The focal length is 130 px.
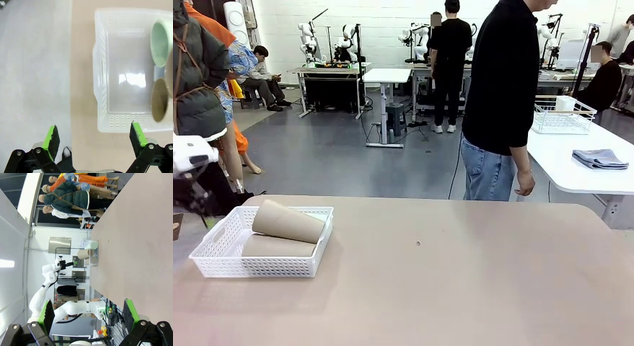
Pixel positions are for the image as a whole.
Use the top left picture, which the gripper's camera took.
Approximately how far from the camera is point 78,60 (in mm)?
293

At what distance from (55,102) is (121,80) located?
3.541ft

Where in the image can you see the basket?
(101,72)

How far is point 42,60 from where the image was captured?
49.44 inches

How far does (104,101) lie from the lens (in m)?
0.28

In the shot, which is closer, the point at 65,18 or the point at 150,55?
the point at 150,55

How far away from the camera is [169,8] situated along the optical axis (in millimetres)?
226

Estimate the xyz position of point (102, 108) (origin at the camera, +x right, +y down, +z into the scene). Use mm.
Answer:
(29, 40, 237)

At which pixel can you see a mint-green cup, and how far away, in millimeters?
(161,43), 234 millimeters

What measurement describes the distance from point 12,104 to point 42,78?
0.57 m

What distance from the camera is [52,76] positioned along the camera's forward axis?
4.105 ft

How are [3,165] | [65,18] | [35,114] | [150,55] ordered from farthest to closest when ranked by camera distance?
[3,165], [35,114], [65,18], [150,55]

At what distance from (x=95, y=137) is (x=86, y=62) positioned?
181 millimetres

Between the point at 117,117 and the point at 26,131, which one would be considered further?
the point at 26,131

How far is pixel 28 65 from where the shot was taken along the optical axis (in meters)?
1.30

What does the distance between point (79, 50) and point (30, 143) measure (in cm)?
154.0

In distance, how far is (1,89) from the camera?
4.708 feet

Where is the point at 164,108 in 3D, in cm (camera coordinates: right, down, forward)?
(17.2, 4.9, 25.0)

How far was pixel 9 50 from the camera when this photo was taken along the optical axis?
1.34m
